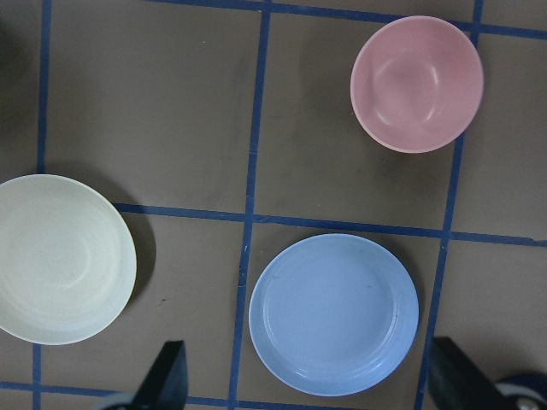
### Hey, is the blue plate located at (333, 313) within 0.2 metres of your fingertips right now?
A: No B: Yes
A

### How far in front of the tool tip does the cream plate located at (59, 259) sit along the tool axis, ignoring sideways offset?
A: 0.302 metres B: 0.191 metres C: 0.479 metres
A

### Determine if the cream plate located at (59, 259) is positioned left of the end effector.
A: Yes B: No
A

